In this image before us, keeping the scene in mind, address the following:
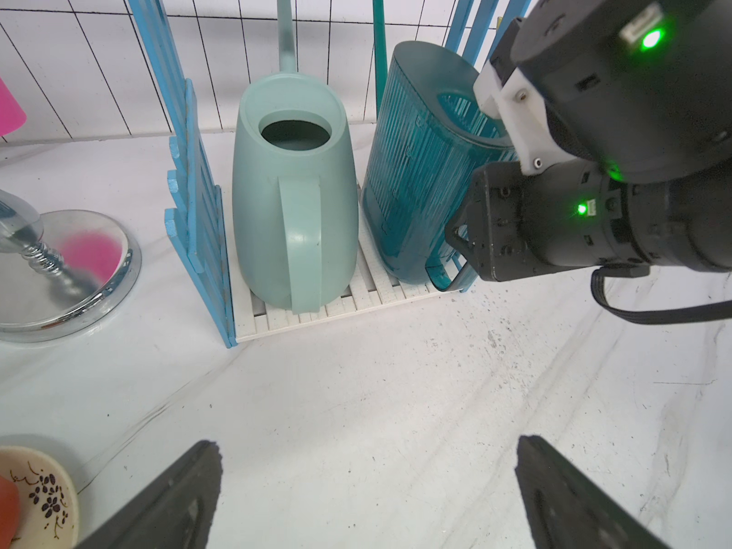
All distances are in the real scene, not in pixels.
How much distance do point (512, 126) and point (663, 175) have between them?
76 millimetres

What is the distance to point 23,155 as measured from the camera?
0.385 meters

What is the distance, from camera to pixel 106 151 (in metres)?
0.414

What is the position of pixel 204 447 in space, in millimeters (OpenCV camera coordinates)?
(-48, 48, 90)

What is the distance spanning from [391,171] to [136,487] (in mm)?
327

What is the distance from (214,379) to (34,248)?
0.670 feet

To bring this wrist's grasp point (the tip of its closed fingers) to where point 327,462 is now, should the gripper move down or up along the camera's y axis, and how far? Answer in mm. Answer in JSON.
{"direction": "down", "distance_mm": 107}

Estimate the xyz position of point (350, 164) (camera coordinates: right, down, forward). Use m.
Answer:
(-0.013, -0.085, 0.253)

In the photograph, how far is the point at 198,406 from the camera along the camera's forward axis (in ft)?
0.904

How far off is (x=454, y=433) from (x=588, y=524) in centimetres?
26.9

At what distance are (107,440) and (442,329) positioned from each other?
33.7cm

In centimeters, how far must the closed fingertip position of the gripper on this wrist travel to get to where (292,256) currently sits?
13.4

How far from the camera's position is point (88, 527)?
0.724 feet

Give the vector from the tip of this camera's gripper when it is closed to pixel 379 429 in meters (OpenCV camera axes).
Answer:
(0.017, 0.089, 0.201)

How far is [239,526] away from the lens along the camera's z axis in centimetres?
23.8

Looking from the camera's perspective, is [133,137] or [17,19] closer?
[17,19]

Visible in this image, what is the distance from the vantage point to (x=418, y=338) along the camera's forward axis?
0.355 metres

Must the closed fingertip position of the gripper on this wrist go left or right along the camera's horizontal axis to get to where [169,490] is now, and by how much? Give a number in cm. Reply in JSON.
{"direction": "left", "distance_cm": 4.5}

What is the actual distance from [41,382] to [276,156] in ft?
0.940

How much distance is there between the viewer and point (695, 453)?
0.348 meters

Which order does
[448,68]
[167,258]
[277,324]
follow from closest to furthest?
[448,68]
[277,324]
[167,258]

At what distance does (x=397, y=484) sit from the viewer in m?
0.276

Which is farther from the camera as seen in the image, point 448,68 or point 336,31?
point 336,31

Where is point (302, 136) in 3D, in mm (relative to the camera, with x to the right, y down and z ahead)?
(-51, -103, 243)

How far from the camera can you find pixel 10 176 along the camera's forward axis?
14.37 inches

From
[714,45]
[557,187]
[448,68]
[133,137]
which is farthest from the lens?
[133,137]

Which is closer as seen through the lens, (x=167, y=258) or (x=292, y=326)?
(x=292, y=326)
